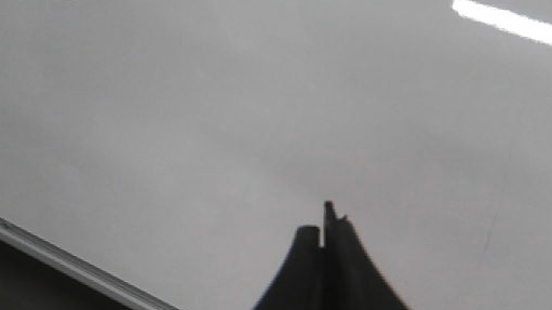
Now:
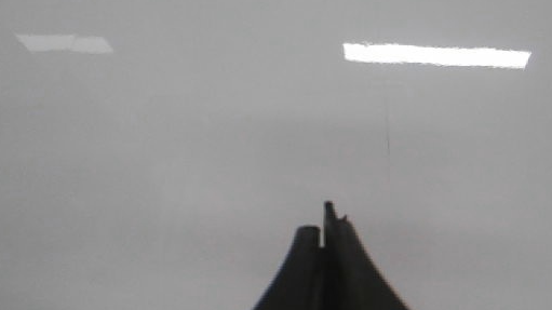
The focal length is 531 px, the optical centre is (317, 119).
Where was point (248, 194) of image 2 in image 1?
hidden
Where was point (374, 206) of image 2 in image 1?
[455, 287]
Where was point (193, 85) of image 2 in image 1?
[329, 130]
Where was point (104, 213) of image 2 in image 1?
[225, 206]
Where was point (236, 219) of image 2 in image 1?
hidden
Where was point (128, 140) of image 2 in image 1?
[261, 156]
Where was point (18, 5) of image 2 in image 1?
[200, 12]
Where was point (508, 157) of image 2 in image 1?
out of view
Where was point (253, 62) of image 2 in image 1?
[388, 128]
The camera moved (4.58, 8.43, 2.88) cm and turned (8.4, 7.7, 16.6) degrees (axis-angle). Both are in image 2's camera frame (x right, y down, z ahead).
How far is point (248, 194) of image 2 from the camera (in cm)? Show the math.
Match in image 1: hidden, so can't triangulate
Depth ≈ 32.4 cm
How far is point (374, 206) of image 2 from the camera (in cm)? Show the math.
Match in image 1: (455, 287)
Lens distortion: small
With the camera's turn undone = (455, 287) rotated by (-8.4, -7.7, -16.6) degrees = (441, 331)
Disparity in y = 331 - 206 = 125 px
Pixels from centre = 331 - 119 = 212 px
Depth = (focal length × move down - pixels from centre × move ahead) / disparity = (531 × 8.43 - 212 × 2.88) / 125 = (4476.33 - 610.56) / 125 = 3865.77 / 125 = 30.9 cm
